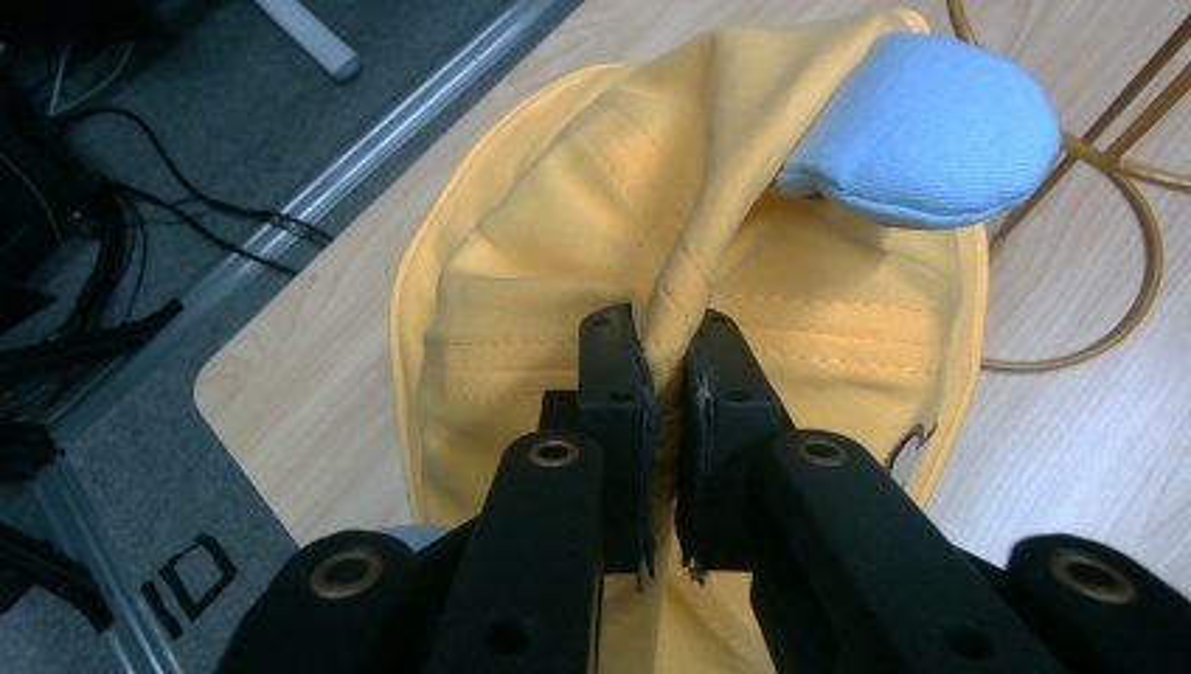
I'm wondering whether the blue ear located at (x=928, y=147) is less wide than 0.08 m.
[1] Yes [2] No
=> [1]
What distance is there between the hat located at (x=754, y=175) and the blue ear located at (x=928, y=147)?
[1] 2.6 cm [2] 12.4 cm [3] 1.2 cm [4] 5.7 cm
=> [1]
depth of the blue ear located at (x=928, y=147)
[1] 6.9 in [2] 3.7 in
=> [2]
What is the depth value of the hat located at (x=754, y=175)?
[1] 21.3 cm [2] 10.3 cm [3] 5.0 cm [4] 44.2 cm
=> [2]
